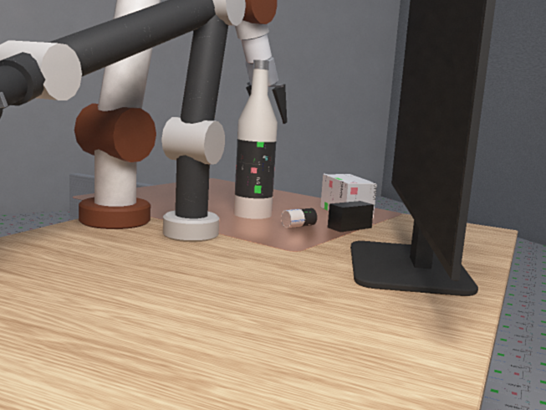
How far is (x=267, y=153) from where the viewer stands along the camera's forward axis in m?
1.114

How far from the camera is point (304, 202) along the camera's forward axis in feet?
4.368

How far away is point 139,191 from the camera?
133.7 cm

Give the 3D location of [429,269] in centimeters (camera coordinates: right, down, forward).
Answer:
(22.8, 9.5, 83.4)

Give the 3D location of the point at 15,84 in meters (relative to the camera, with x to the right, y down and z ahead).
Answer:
(-0.285, -0.133, 0.665)

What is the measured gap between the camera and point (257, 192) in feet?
3.686

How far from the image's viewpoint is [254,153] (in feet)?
3.635

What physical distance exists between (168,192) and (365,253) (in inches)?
23.18

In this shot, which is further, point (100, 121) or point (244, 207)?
point (244, 207)

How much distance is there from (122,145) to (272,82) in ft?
1.478

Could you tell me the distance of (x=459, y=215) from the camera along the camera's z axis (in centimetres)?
54.6

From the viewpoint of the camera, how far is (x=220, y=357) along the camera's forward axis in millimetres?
554

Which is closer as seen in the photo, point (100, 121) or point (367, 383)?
point (367, 383)

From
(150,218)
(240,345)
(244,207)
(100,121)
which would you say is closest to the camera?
(240,345)

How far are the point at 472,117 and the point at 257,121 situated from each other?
612 millimetres

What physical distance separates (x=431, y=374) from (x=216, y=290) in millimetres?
297

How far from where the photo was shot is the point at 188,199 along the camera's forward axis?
94.5 cm
